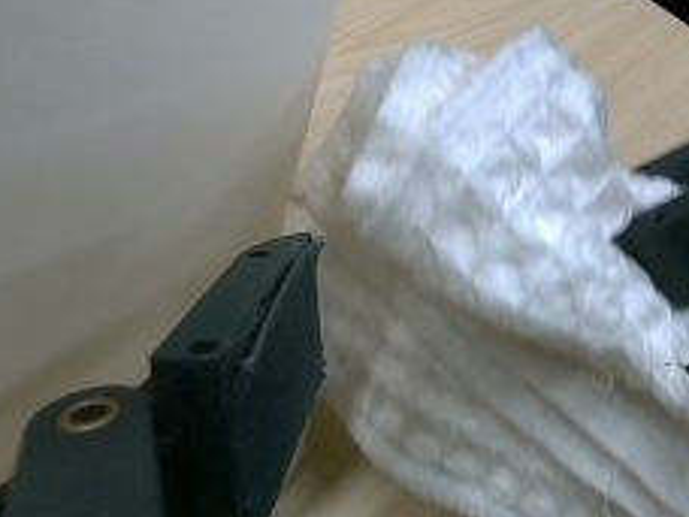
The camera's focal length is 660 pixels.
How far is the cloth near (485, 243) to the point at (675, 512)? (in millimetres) 73
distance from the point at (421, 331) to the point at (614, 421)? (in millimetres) 45
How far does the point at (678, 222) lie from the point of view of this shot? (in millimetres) 121
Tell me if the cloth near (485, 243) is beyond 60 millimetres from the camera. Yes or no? Yes.
